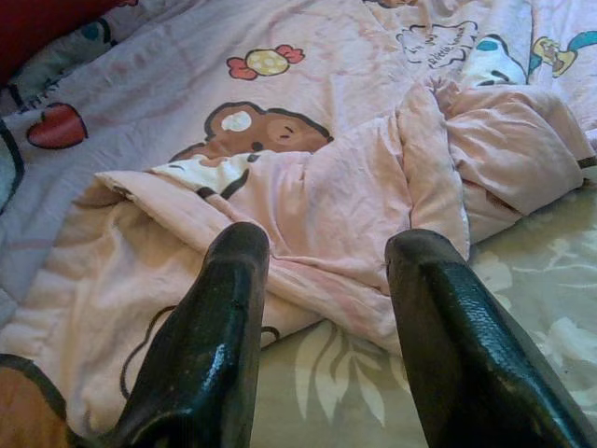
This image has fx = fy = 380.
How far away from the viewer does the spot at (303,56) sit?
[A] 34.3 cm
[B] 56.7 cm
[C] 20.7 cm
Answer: [B]
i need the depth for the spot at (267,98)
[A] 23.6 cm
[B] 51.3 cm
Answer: [B]
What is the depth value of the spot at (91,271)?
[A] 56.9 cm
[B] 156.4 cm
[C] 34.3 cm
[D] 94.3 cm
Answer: [C]
